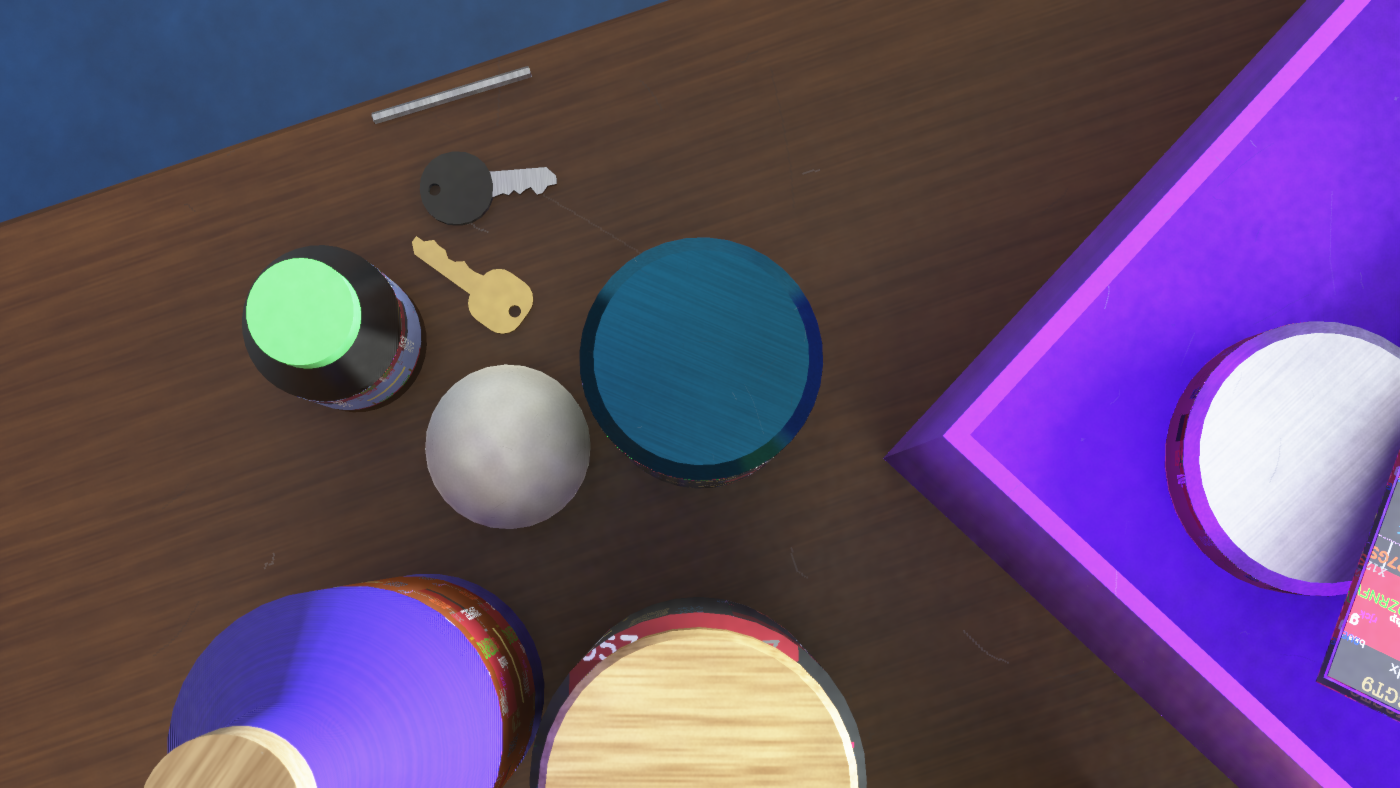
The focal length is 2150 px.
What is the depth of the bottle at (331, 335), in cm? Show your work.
Actual size ≈ 4.4 cm
Edge pixels: (301, 397), (368, 263)
Size in pixels = √((368 − 301)² + (397 − 263)²) = 150 px
Depth = focal length × actual size / size in pixels = 2150 × 4.4 / 150 = 63.1 cm
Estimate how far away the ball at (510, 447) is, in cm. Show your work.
Actual size ≈ 5.0 cm
Edge pixels: (425, 447), (590, 447)
Size in pixels = 590 − 425 = 165 px
Depth = focal length × actual size / size in pixels = 2150 × 5.0 / 165 = 65.2 cm
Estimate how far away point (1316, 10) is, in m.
0.609
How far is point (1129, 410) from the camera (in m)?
0.696
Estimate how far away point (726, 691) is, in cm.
54.1
